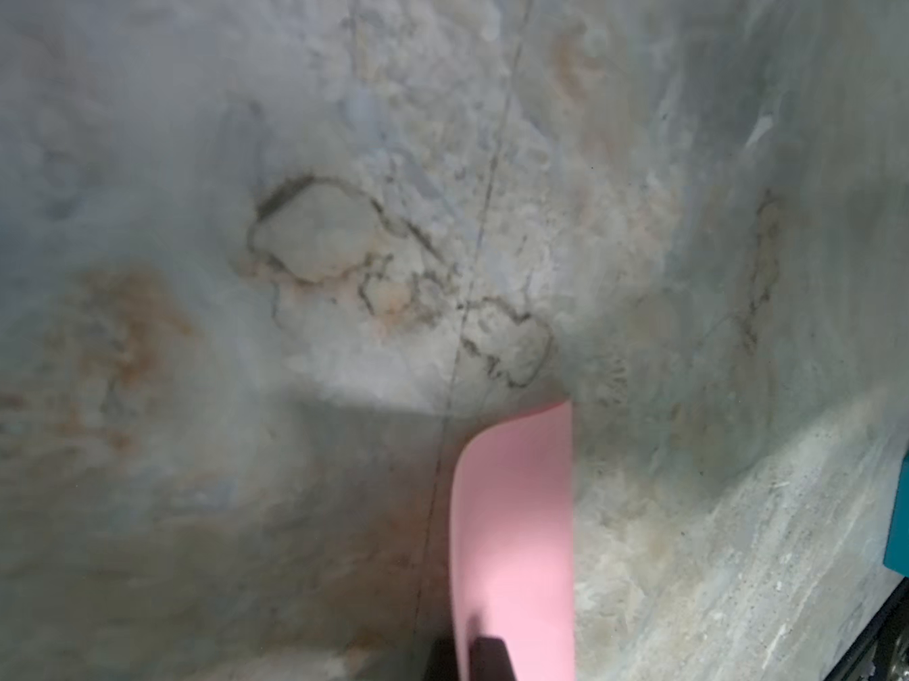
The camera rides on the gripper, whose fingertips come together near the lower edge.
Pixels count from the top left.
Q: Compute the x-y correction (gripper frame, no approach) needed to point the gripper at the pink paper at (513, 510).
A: right by 0.010 metres / up by 0.025 metres
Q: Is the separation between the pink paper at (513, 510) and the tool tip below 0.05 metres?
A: yes
